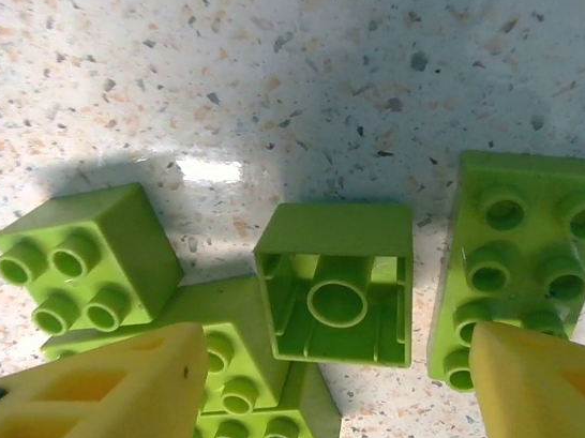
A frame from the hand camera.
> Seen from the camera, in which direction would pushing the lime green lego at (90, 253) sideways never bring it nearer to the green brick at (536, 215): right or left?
left
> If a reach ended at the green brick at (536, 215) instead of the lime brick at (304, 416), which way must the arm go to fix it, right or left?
left
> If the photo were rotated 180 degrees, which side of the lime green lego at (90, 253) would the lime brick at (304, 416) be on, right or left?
left
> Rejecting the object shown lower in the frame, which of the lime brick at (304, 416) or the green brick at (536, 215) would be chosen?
the green brick
